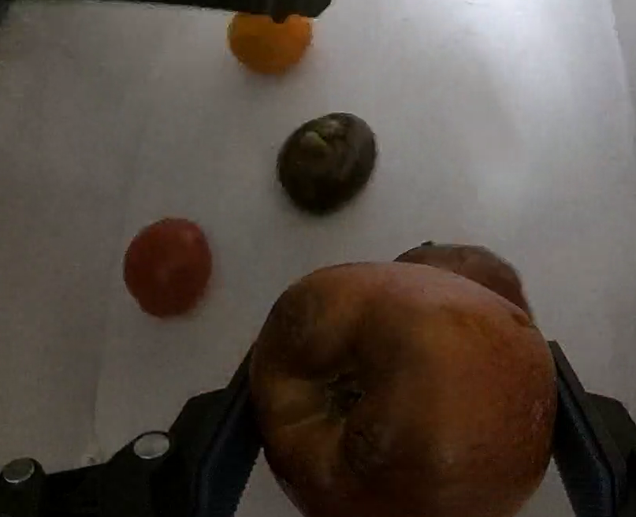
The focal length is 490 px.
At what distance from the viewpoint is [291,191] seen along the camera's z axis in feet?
0.623

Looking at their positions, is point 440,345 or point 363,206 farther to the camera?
point 363,206

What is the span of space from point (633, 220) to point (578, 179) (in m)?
0.030

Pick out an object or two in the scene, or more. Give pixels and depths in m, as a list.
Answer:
- large red-brown apple (403, 418): 0.074 m
- dark fruit (328, 161): 0.180 m

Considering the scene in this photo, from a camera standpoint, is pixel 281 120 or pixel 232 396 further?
pixel 281 120

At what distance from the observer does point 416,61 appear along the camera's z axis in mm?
207

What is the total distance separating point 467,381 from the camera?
75mm

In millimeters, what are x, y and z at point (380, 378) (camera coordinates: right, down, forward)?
(10, 20, 79)

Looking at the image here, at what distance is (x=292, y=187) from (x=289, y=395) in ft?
0.361

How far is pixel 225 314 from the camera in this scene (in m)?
0.197

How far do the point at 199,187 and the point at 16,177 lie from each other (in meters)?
0.084

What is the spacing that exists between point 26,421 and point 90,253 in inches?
3.10

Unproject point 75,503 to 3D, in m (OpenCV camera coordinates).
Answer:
(-0.045, 0.043, 0.071)

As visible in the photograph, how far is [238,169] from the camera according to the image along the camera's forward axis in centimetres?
21.1

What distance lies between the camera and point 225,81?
225 millimetres

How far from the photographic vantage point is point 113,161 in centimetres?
21.1

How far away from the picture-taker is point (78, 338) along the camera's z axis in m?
0.194

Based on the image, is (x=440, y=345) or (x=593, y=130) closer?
(x=440, y=345)
